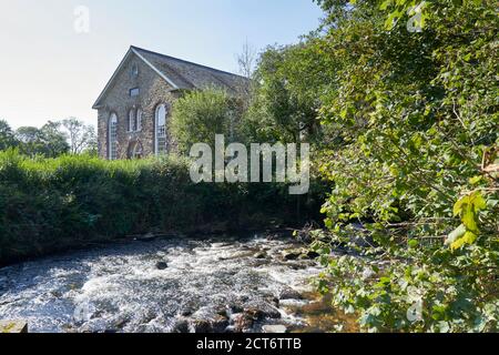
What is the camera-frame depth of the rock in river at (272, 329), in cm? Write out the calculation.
Edge pixels: (261, 328), (287, 328)
Physical span parallel to the image plane: about 37.9 cm
Span in pixels = 287 - 261 = 26 px
Focal length: about 350 px
Distance from the camera = focal length * physical span / span in pixels = 350 * 37.9 / 26 = 510.2 cm
